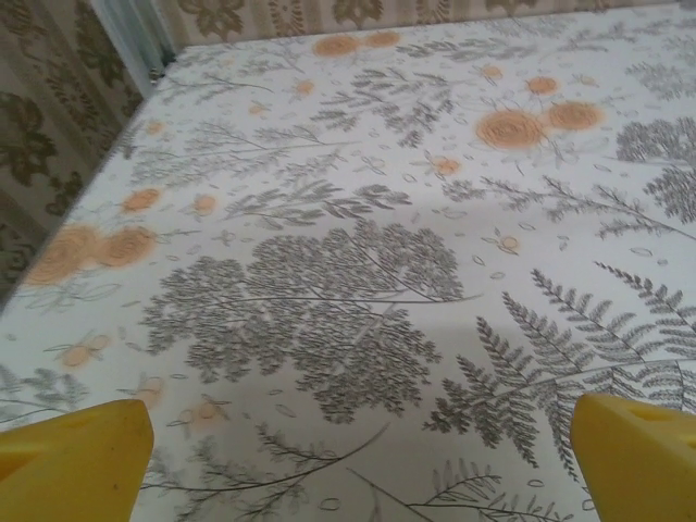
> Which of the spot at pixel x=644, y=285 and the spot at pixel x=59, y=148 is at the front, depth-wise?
the spot at pixel x=644, y=285
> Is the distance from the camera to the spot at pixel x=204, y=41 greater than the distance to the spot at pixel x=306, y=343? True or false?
true
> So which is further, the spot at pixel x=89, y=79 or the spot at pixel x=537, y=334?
the spot at pixel x=89, y=79
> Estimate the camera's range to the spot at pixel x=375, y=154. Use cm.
26.6 cm
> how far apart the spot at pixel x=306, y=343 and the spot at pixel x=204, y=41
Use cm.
39.2 cm
